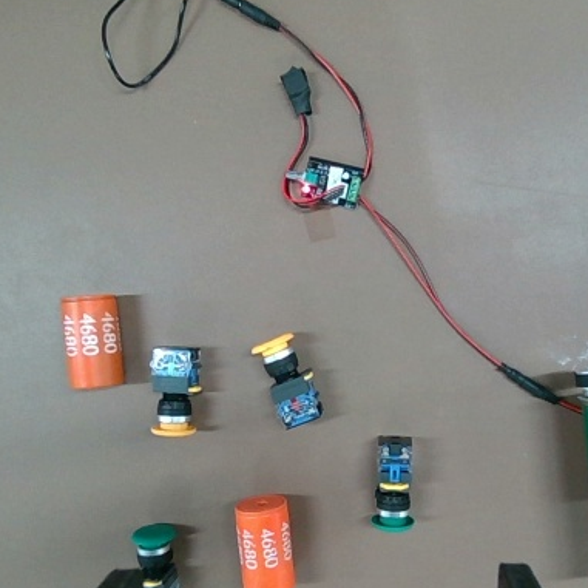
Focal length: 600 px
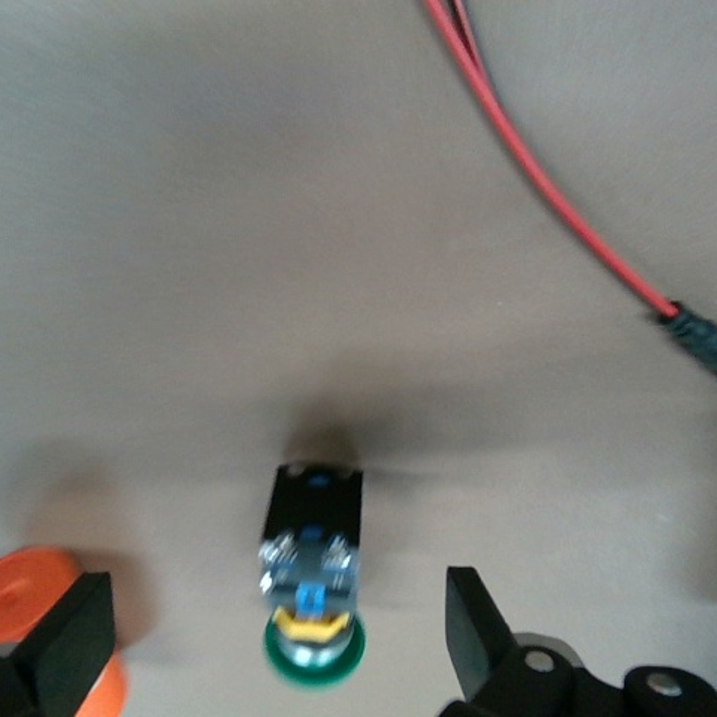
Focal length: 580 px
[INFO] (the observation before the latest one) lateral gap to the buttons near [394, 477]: 1.4 inches right
